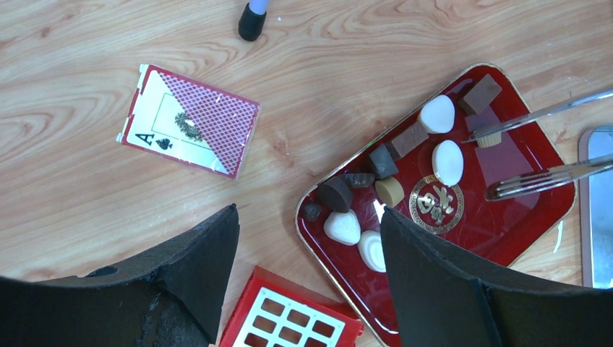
[request] After turning this image 90 degrees to the left, is the playing card at (190, 122) in the bottom or top half?
[reply] bottom
[request] To set a cup down right next to the playing card at (190, 122), which side of the image should it go on, right or left?
[reply] left
[request] Which way should the wrist camera pan, right or left, to bring the red tray at (494, 229) to the middle of the image?
[reply] right
[request] Would shoving the red tray at (494, 229) rightward bring it closer to the middle of the picture?
[reply] no
[request] If a printer prints this photo starting from its top edge, which of the playing card at (190, 122) or the white grid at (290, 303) gets printed first?
[reply] the playing card
